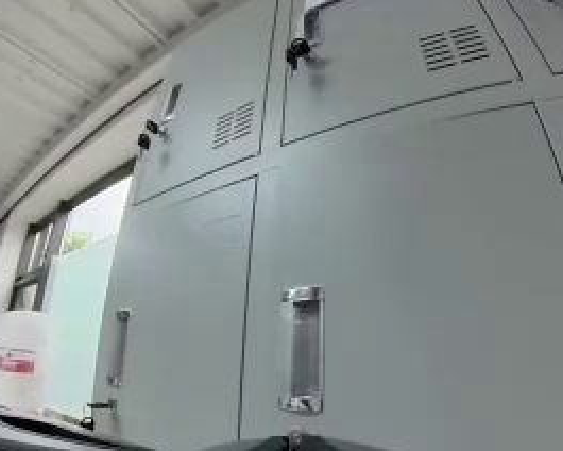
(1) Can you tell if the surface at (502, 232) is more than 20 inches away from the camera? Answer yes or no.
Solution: No.
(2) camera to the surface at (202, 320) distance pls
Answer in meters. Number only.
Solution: 0.336
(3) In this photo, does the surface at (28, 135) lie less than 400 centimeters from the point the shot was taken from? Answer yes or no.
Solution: Yes.
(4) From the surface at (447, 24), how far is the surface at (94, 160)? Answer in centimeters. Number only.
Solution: 258.9
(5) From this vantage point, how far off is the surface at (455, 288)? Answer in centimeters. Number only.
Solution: 21.6
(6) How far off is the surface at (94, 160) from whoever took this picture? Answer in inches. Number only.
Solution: 91.4
